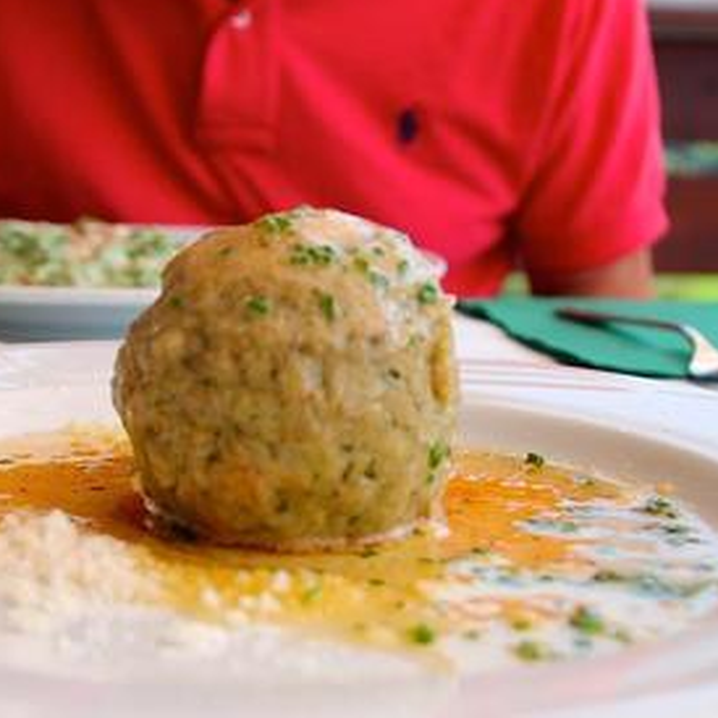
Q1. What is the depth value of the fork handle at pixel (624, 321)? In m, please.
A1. 0.936 m

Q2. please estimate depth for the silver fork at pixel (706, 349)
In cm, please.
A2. 88.8 cm

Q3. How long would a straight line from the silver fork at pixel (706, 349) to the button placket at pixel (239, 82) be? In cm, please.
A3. 37.6 cm

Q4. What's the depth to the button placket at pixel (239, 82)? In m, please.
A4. 1.179 m

